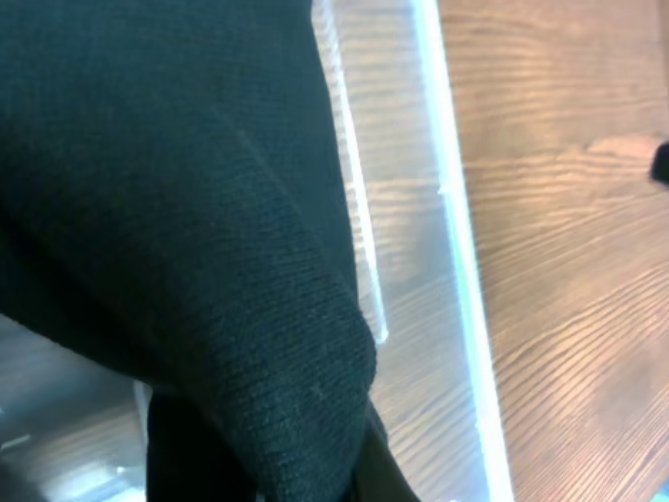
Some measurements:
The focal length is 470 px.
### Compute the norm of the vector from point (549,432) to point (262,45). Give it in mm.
449 mm

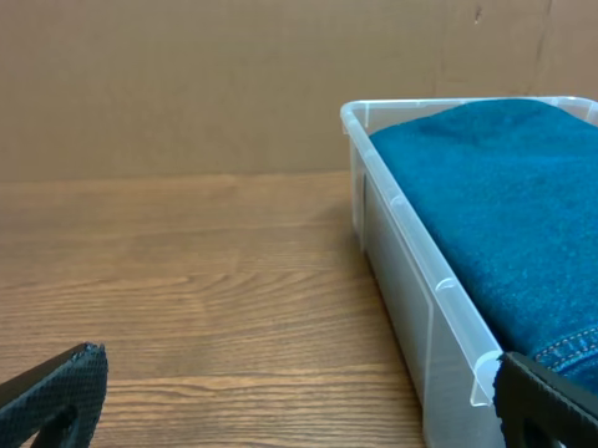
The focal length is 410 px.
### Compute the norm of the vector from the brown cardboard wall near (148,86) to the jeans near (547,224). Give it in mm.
503 mm

